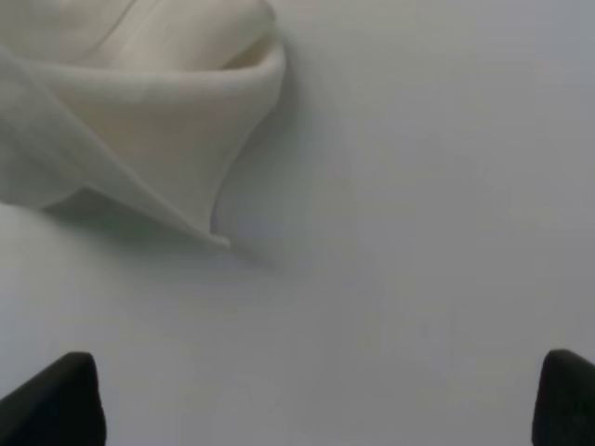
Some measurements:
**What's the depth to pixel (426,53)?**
0.355 metres

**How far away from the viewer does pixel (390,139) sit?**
0.352 metres

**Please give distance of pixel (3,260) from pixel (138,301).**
0.078 metres

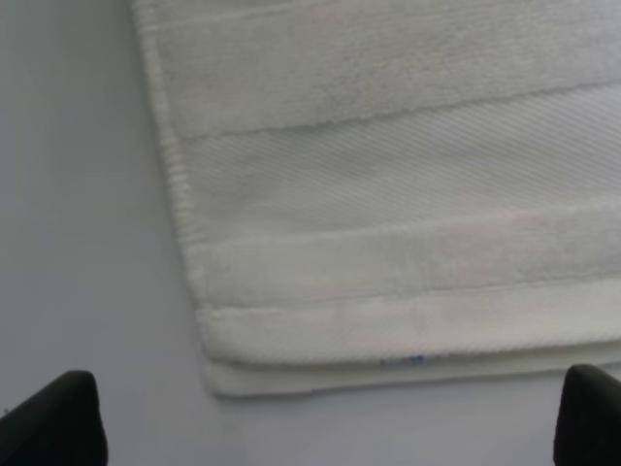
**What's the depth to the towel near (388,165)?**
0.157 metres

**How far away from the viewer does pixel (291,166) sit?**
0.161 metres

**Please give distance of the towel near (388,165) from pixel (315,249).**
0.031 metres

